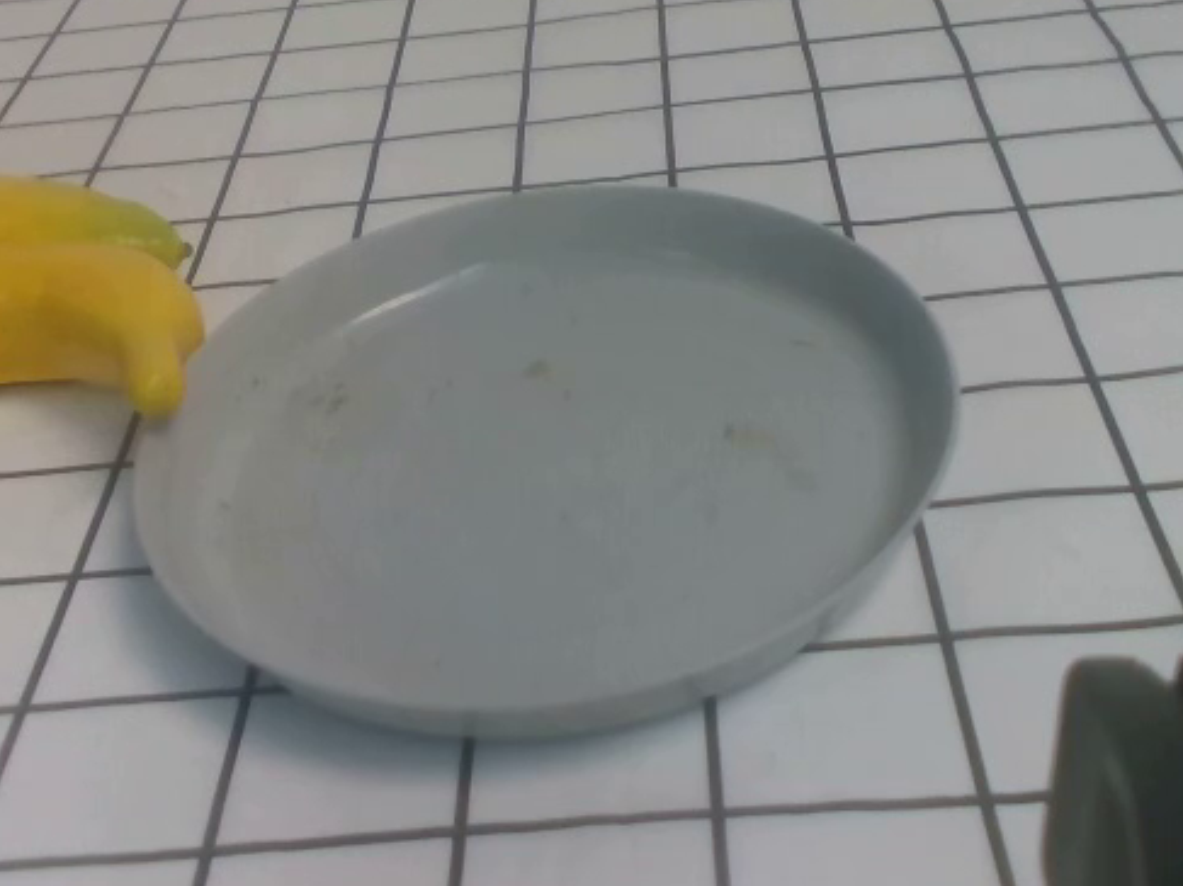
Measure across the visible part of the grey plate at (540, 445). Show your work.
Actual size ≈ 18.7 cm
Edges: (136, 522), (958, 405)
Size in pixels = sqrt((958 - 136)^2 + (522 - 405)^2) = 830 px
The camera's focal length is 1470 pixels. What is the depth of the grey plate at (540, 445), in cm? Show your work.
Distance from the camera = focal length * actual size / size in pixels = 1470 * 18.7 / 830 = 33.1 cm
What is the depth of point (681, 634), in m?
0.308
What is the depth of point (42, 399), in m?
0.407
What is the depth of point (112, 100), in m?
0.550
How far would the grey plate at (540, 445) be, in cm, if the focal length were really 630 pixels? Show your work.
Distance from the camera = focal length * actual size / size in pixels = 630 * 18.7 / 830 = 14.2 cm
